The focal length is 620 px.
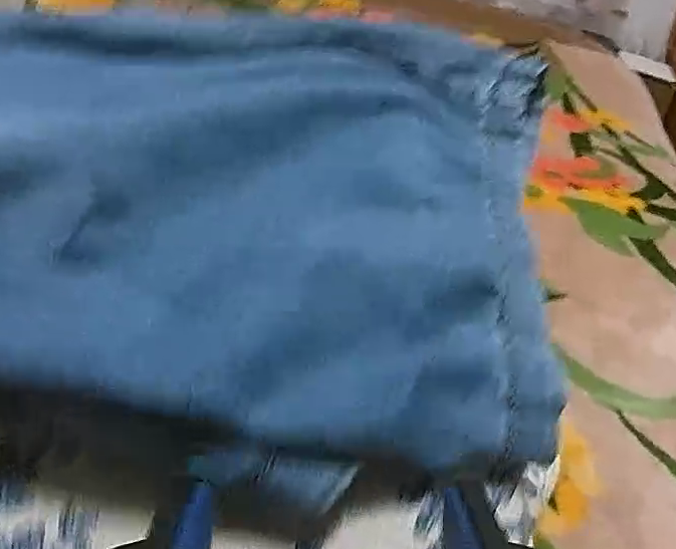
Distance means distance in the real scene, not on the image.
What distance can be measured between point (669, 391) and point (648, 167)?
45.8 centimetres

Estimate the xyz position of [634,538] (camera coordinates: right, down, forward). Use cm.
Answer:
(24.1, 20.6, 42.6)

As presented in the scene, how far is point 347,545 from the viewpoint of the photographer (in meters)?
0.178

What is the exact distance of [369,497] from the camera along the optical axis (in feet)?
0.620

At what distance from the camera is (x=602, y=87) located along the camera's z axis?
3.541 feet

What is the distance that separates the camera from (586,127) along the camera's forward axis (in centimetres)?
92.1

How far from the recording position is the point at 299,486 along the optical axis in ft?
0.541

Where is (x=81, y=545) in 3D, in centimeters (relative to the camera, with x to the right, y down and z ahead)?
(-8.0, 8.3, 16.8)

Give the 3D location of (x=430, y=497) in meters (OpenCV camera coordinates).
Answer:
(0.030, 0.072, 0.192)

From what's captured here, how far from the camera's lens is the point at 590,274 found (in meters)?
0.654

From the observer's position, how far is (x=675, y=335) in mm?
592

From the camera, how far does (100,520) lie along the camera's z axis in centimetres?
17.5

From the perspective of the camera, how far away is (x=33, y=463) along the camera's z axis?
185 mm
